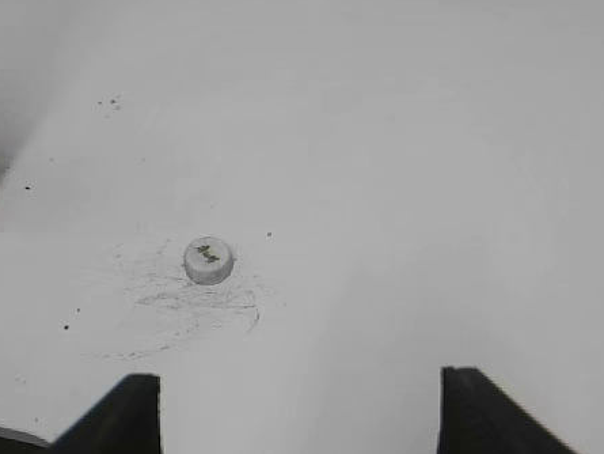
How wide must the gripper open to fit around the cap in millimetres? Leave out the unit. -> 31
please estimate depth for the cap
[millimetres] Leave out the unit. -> 416
